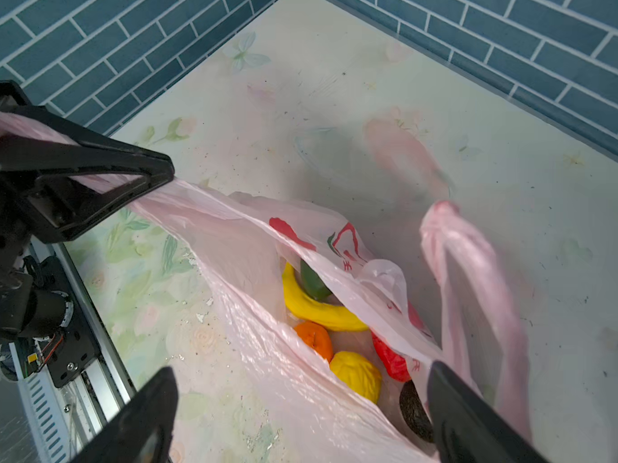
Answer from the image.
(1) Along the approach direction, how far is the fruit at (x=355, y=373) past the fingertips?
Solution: About 6.4 inches.
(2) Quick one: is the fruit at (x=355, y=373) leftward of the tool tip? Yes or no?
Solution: No
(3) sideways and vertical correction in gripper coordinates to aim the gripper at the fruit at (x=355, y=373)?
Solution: Right: 2.8 inches and down: 9.0 inches.
